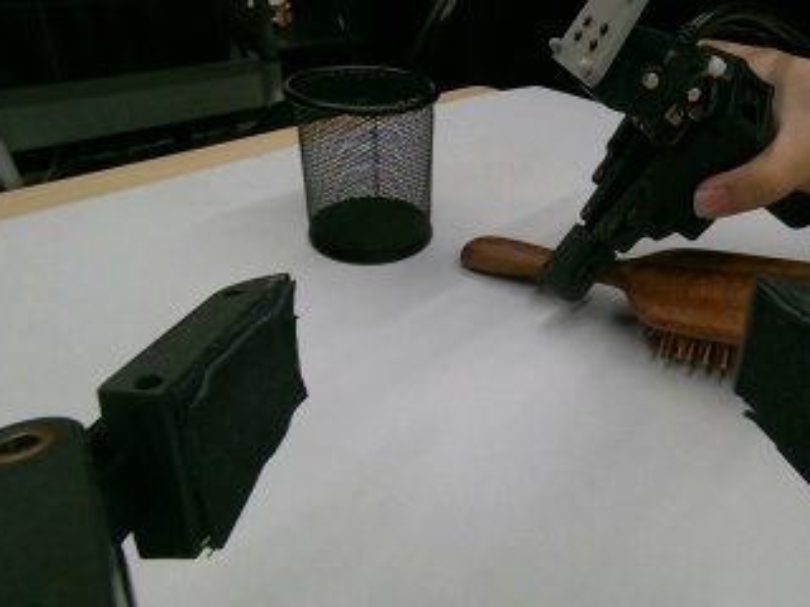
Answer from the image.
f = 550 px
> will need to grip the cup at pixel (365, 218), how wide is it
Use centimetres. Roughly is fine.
8 cm.
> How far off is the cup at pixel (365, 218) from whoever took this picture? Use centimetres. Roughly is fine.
33 cm.
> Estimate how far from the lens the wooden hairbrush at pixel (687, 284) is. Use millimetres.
284 mm.
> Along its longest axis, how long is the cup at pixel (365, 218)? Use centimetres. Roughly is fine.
12 cm.
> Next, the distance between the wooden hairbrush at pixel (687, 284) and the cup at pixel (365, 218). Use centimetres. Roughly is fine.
19 cm.
